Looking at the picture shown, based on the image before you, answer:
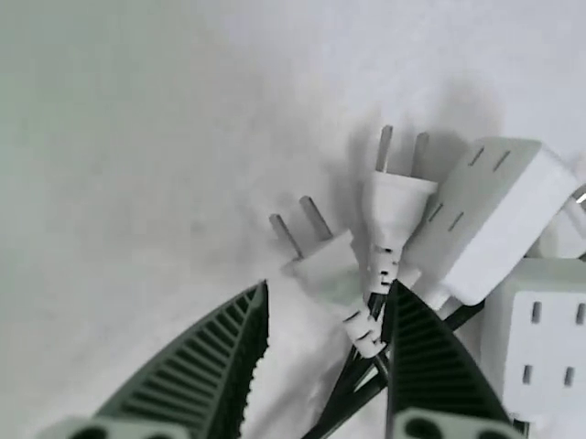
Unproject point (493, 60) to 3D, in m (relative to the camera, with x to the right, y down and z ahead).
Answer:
(0.069, -0.051, 0.137)

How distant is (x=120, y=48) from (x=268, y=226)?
2.65 inches

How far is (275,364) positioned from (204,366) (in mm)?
51

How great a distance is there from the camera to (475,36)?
0.443 ft

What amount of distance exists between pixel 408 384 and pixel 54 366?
106 mm

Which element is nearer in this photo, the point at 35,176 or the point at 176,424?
the point at 176,424

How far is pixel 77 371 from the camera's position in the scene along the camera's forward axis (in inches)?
5.12

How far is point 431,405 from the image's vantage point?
0.270ft

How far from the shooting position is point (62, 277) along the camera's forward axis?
12.6 cm

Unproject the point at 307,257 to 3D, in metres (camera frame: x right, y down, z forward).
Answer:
(0.007, 0.012, 0.124)

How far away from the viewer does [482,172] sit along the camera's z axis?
0.126 meters

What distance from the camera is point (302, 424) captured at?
5.67 inches

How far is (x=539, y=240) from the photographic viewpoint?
137mm

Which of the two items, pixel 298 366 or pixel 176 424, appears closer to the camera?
pixel 176 424

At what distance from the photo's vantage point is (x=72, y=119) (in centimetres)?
11.9

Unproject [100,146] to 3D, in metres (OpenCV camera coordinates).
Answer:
(-0.054, -0.020, 0.121)

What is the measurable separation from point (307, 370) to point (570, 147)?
0.396 feet

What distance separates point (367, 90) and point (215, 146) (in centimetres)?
5.1

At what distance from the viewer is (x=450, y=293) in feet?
0.402

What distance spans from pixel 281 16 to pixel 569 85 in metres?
0.102

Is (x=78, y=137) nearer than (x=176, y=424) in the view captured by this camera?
No
